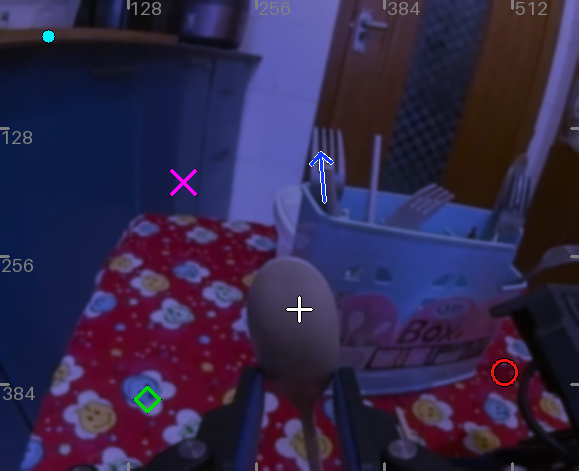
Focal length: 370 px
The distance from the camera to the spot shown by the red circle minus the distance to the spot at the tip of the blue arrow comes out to 6 centimetres.
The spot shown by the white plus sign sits 11 centimetres from the camera.
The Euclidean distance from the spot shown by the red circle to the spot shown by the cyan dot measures 68 centimetres.
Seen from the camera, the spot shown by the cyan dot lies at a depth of 37 centimetres.
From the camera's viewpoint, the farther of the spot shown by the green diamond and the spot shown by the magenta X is the spot shown by the magenta X.
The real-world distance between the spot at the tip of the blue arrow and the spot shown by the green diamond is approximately 21 centimetres.
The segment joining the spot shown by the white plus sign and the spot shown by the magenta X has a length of 105 centimetres.
